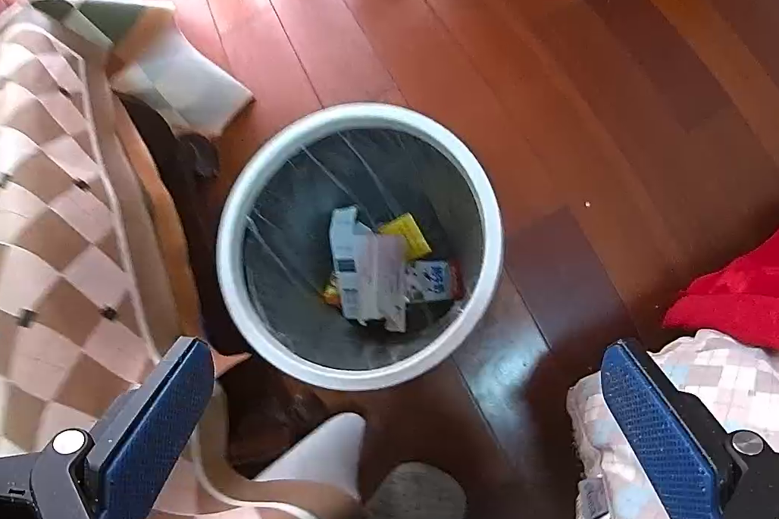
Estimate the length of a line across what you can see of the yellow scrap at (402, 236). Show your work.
Physical size: about 5.7 cm
Edge pixels: (393, 220), (416, 260)
Size in pixels = sqrt((416 - 393)^2 + (260 - 220)^2) = 46 px
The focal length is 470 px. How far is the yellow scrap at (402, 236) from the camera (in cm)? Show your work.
Depth = focal length * physical size / size in pixels = 470 * 5.7 / 46 = 58.2 cm
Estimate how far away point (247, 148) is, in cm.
74.9
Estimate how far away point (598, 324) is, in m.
0.591
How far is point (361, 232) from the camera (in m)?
0.555
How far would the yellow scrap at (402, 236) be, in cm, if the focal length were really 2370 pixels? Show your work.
Depth = focal length * physical size / size in pixels = 2370 * 5.7 / 46 = 293.7 cm
